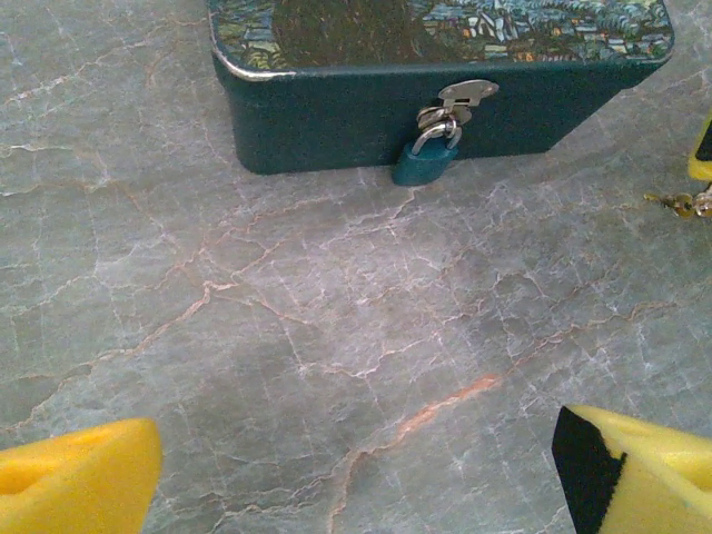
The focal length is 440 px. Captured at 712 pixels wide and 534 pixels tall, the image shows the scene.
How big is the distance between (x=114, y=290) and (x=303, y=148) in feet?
0.324

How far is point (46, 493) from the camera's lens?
0.206 ft

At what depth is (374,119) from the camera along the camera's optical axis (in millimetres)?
170

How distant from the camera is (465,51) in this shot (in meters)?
0.148

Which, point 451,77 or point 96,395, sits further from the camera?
point 96,395

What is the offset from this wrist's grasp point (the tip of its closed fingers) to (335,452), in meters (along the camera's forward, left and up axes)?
(0.088, 0.008, -0.042)

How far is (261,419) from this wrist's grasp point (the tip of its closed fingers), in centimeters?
9.8

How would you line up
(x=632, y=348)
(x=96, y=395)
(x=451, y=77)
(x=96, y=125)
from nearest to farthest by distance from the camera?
(x=451, y=77)
(x=96, y=395)
(x=96, y=125)
(x=632, y=348)

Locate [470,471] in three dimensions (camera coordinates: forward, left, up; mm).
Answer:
(189, -52, -88)

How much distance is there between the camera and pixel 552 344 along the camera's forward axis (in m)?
0.210

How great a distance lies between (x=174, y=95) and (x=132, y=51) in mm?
30

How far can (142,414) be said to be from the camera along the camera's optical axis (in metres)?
0.172

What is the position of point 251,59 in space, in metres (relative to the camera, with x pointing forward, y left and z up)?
(0.134, 0.030, 0.064)

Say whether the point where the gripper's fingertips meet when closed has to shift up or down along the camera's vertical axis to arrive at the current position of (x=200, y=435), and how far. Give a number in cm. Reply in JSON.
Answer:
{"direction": "down", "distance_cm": 3.2}

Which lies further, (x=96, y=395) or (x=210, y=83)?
(x=210, y=83)

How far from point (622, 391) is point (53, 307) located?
0.258 m

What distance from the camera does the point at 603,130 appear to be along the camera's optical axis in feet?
0.807

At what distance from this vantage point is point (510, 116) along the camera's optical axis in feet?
0.608

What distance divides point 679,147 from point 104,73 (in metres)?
0.311

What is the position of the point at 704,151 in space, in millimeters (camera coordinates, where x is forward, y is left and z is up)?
(201, -164, 54)

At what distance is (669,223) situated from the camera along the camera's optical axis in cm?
23.9

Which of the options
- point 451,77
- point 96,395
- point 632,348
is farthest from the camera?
point 632,348

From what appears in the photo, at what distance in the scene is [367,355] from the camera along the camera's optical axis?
0.634 feet

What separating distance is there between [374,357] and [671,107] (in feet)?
0.772

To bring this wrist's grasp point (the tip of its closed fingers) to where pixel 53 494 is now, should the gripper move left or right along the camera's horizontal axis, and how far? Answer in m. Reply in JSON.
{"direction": "left", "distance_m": 0.045}

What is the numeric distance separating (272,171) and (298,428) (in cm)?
11.4

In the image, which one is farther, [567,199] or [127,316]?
[567,199]
